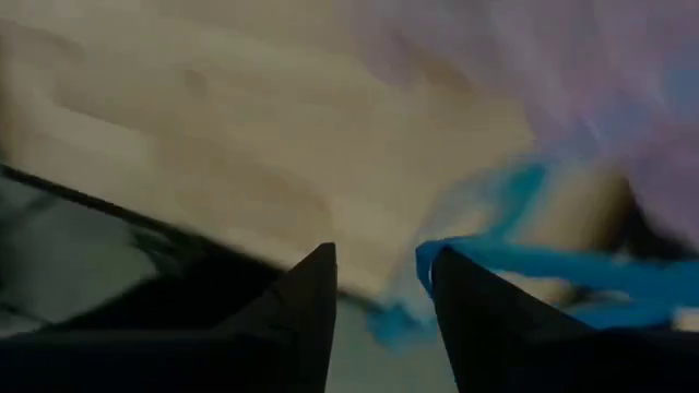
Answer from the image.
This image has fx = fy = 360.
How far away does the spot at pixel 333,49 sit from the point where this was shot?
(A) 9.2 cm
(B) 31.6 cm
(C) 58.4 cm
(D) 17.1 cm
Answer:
(B) 31.6 cm
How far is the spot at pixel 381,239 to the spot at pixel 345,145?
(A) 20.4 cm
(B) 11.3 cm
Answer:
(B) 11.3 cm
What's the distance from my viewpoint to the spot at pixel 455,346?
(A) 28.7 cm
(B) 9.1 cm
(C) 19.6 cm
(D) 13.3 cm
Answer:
(B) 9.1 cm
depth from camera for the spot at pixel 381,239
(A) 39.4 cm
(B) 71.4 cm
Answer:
(A) 39.4 cm
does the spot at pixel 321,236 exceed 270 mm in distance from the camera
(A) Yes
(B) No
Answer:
(A) Yes
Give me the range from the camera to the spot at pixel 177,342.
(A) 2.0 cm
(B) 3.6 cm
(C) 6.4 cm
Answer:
(B) 3.6 cm
